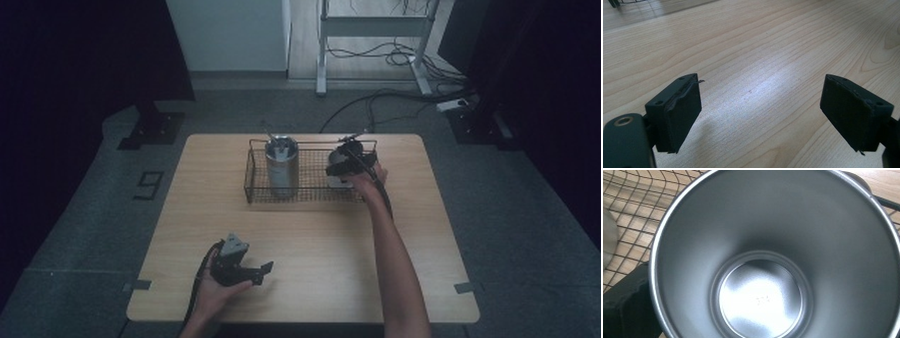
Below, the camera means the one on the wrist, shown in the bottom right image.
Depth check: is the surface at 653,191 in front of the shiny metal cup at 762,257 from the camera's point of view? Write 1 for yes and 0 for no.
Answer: 0
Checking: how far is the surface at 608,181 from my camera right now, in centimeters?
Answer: Roughly 21 centimeters.
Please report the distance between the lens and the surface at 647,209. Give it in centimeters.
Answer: Roughly 20 centimeters.
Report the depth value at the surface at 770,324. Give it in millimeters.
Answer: Roughly 110 millimeters.
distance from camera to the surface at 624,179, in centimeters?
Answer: Roughly 21 centimeters.
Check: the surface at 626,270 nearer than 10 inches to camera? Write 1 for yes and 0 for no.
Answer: 1
